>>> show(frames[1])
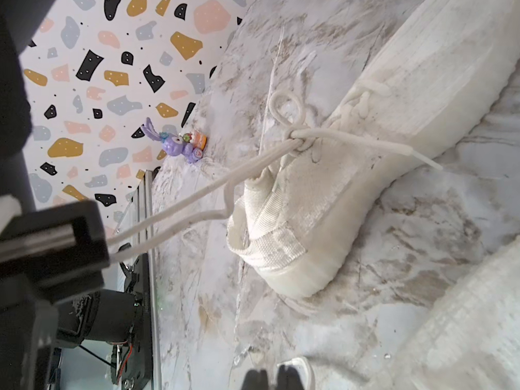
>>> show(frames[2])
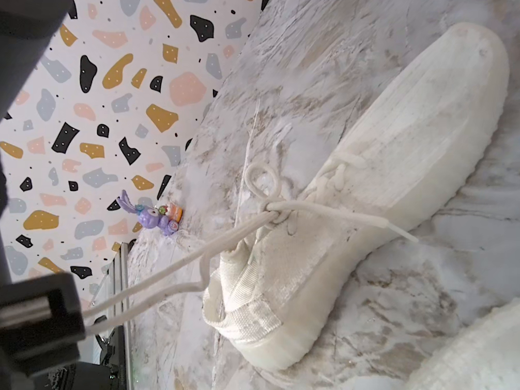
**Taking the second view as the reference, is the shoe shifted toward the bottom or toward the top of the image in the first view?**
toward the top

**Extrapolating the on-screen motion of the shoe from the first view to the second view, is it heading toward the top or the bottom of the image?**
the bottom

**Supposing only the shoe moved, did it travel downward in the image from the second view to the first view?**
no

